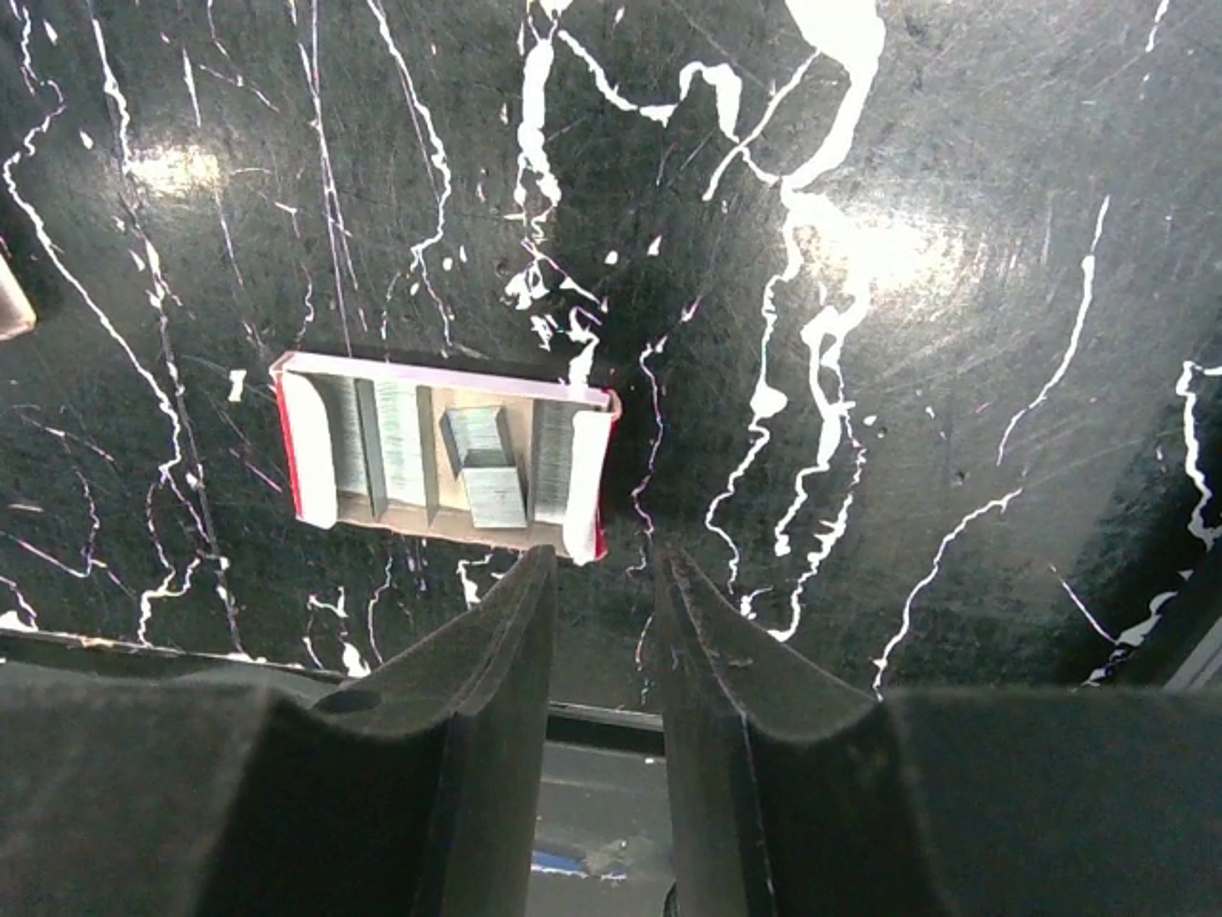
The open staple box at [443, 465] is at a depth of 6.6 inches.
